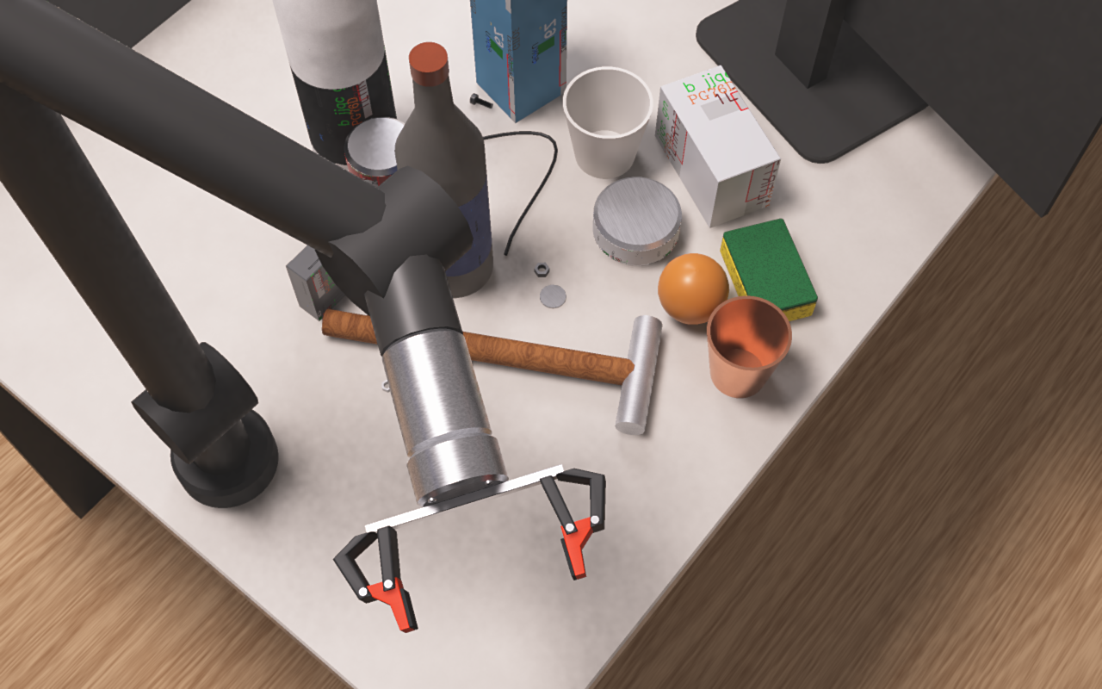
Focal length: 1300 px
Operator: Estimate how far from the lens the ball located at (692, 288) is.
A: 624 millimetres B: 2204 millimetres C: 1173 millimetres
Robot: C
Operator: What is the direct line distance between the spot at pixel (790, 338) and the cup located at (746, 344)?
A: 37 millimetres B: 77 millimetres
Robot: B
Operator: How far back from the lens is the can located at (636, 220)?
A: 1239 millimetres B: 638 millimetres C: 2406 millimetres D: 4672 millimetres
Robot: A
Operator: What's the distance between the ball located at (692, 288) and the spot at pixel (250, 575)?
A: 462 millimetres B: 1473 millimetres C: 2631 millimetres D: 825 millimetres
Robot: A
Operator: Along the viewing direction, how far away is the cup located at (746, 344)?
A: 1202 millimetres B: 2434 millimetres
Robot: A
